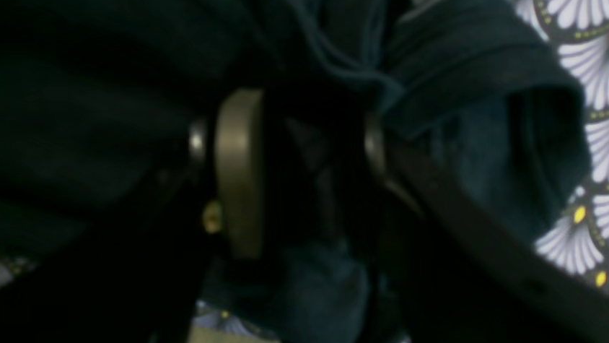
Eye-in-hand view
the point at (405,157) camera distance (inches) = 3.4
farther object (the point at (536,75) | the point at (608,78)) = point at (608,78)
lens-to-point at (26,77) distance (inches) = 3.9
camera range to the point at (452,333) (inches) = 2.7
